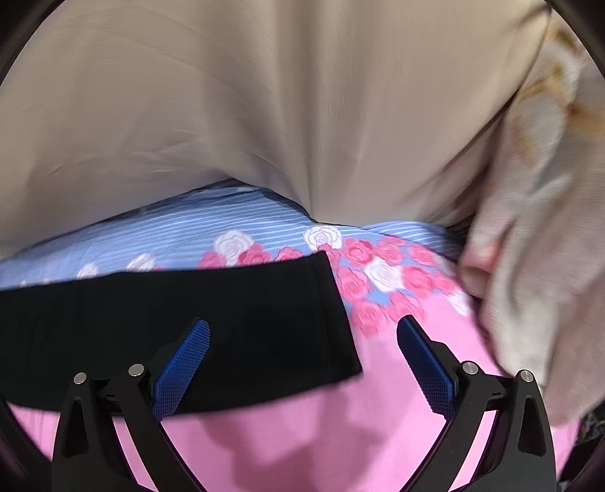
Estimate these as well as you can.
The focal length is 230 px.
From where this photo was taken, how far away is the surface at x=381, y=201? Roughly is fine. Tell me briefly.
The surface at x=381, y=201 appears at a camera distance of 22cm.
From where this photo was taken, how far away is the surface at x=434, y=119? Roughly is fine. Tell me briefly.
The surface at x=434, y=119 appears at a camera distance of 15cm.
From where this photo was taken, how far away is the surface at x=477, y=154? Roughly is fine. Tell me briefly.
The surface at x=477, y=154 appears at a camera distance of 18cm.
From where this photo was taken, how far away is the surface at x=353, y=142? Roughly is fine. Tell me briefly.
The surface at x=353, y=142 appears at a camera distance of 16cm.
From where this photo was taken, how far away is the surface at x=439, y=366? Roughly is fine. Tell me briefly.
The surface at x=439, y=366 appears at a camera distance of 7cm.
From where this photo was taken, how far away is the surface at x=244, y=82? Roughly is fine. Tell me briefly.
The surface at x=244, y=82 appears at a camera distance of 12cm.
